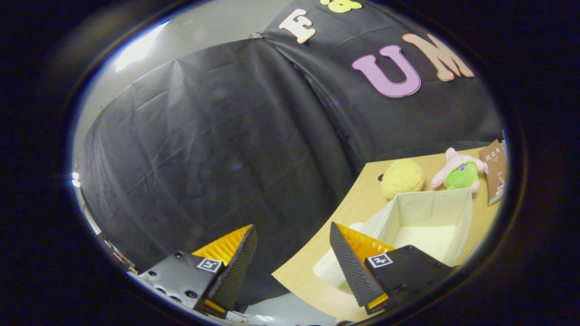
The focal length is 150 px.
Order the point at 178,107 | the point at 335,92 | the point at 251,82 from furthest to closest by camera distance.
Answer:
1. the point at 335,92
2. the point at 251,82
3. the point at 178,107

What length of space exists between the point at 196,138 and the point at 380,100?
0.913 m

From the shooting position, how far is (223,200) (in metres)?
0.551

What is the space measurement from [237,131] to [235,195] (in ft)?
1.049

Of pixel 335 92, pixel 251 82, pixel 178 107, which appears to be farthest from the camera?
pixel 335 92

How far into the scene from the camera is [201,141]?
20.73 inches

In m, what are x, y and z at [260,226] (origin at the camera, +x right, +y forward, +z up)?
(-0.152, 0.624, -0.304)

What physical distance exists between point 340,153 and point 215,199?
72.2cm

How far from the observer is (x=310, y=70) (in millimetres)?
756

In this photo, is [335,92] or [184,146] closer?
[184,146]

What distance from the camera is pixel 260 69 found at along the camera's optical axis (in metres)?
0.672

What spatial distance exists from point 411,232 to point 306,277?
0.375 metres

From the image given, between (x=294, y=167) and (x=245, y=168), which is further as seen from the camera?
(x=294, y=167)

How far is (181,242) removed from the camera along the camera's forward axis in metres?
0.427

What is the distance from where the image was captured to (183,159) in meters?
0.482

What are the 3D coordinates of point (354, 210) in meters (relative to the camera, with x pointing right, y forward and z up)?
(0.241, 0.542, -0.193)

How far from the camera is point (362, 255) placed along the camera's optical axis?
7.4 cm

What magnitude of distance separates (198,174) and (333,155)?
714 mm

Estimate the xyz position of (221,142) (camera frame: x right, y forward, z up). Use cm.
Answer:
(-30.5, 57.0, 12.8)

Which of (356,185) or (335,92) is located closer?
(356,185)

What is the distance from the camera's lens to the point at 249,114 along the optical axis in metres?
0.639

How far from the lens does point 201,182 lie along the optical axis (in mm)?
514

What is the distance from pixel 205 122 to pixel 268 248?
738 mm
